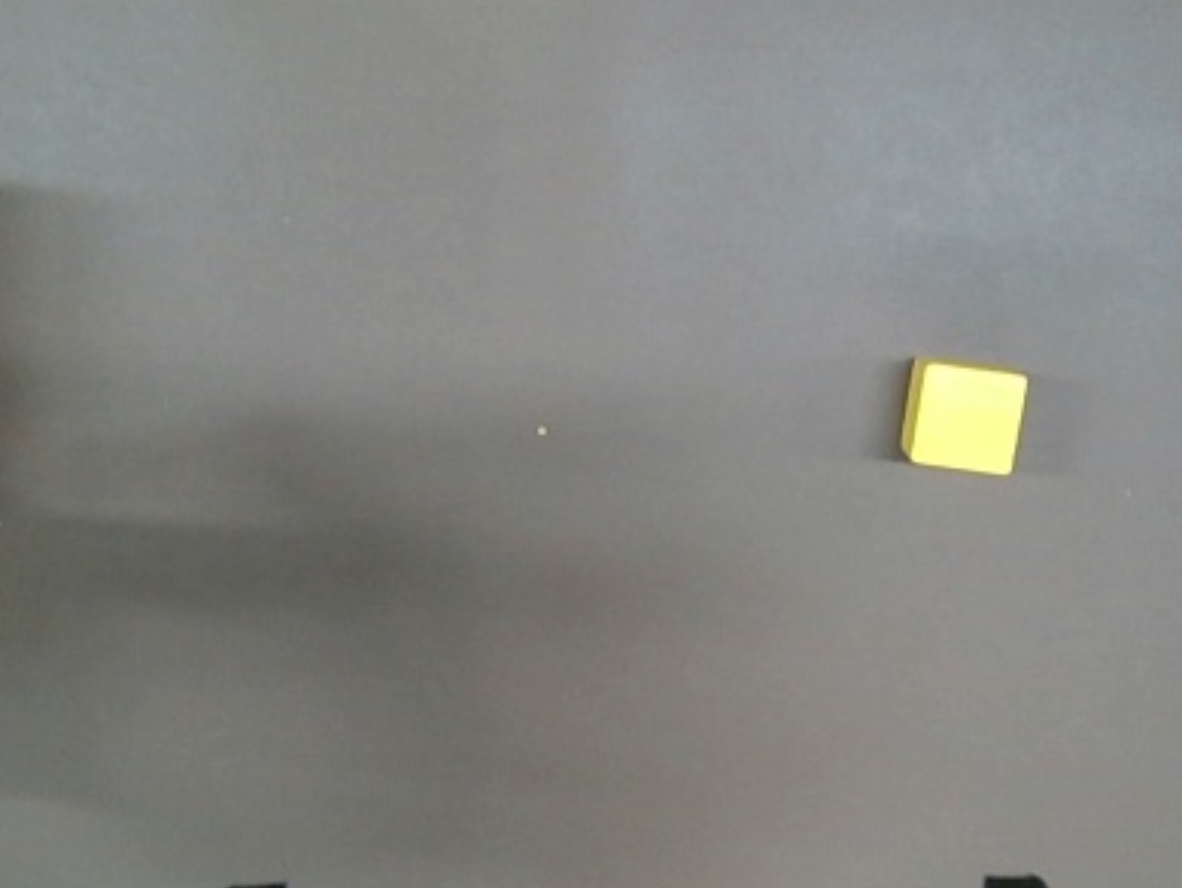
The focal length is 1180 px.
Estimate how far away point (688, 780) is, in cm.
66.3
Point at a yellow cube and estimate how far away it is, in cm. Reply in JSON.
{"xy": [964, 415], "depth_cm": 57.3}
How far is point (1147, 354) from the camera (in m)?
0.609
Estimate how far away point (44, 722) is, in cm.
67.7
